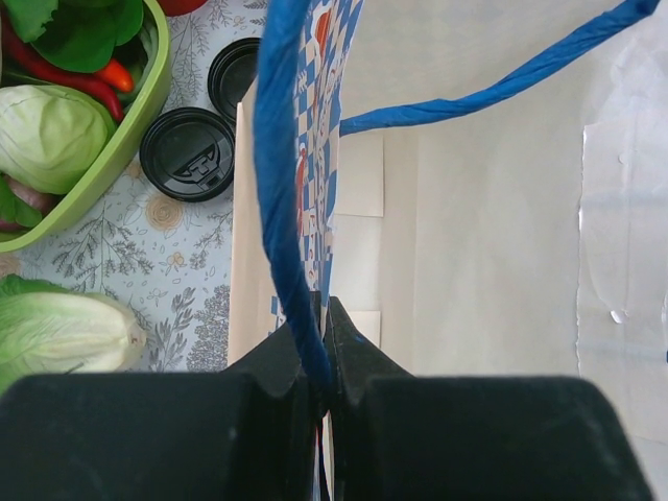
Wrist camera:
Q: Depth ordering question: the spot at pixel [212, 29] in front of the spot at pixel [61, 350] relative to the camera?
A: no
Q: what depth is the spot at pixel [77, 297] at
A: about 35.8 centimeters
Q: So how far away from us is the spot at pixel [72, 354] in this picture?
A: about 34.2 centimeters
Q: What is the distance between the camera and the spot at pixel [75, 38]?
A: about 35.0 centimeters
